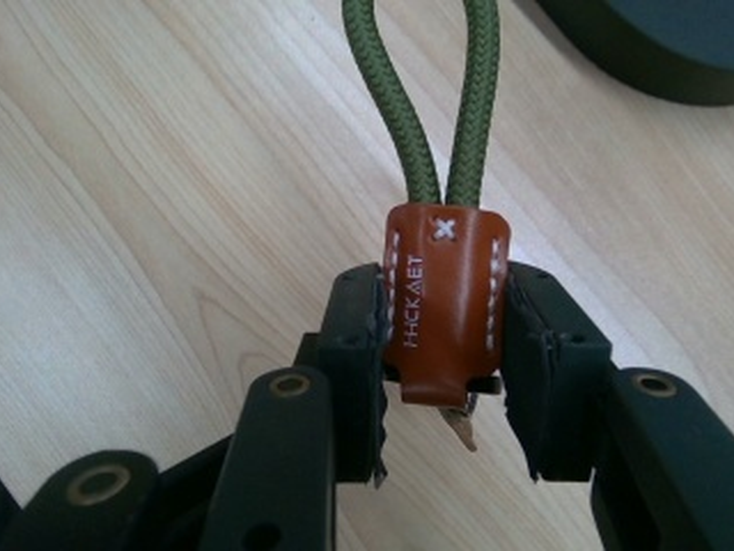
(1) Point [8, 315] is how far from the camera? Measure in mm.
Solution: 202
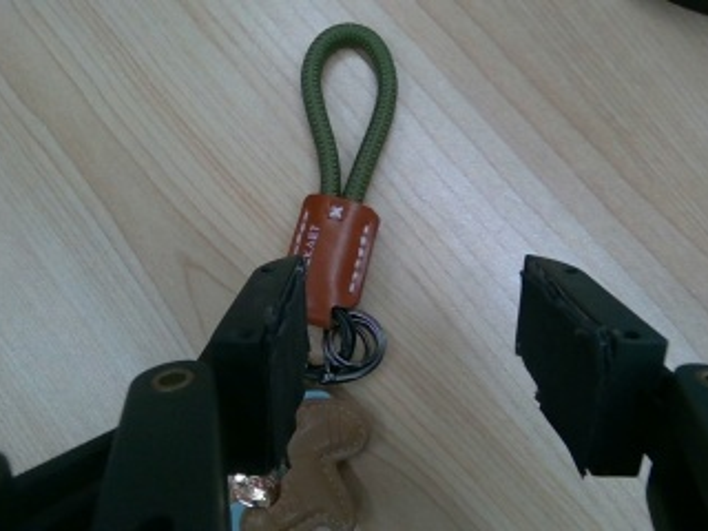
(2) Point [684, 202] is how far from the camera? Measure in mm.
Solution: 155
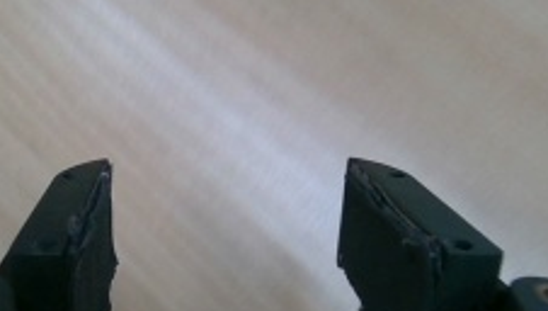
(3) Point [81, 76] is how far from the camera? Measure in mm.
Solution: 172
